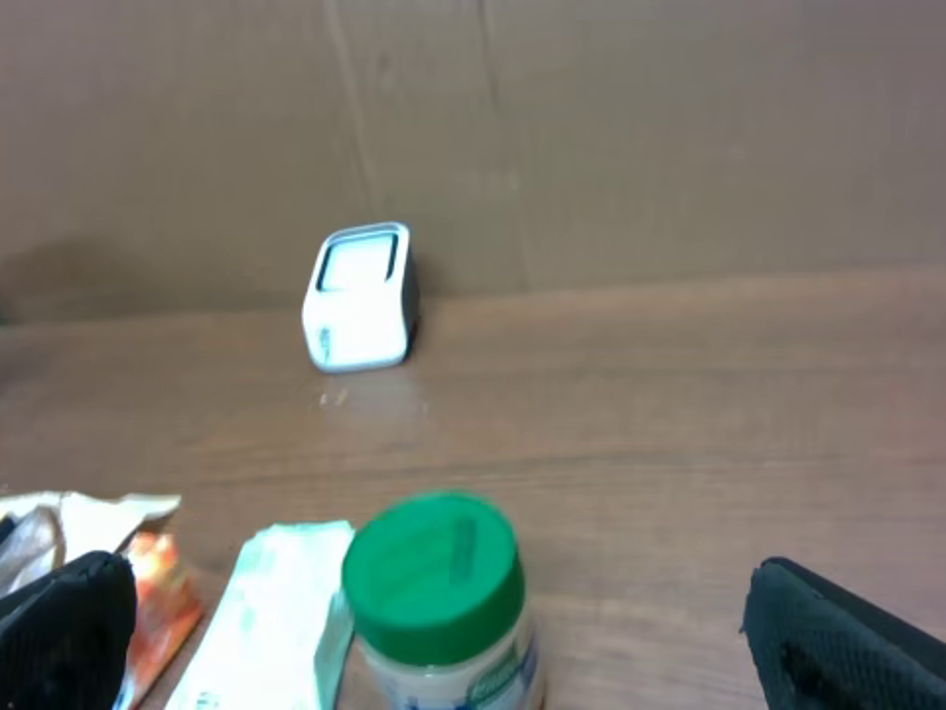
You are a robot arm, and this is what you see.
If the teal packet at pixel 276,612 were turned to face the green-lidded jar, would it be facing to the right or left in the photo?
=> Right
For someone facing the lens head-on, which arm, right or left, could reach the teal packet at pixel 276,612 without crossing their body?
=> Right
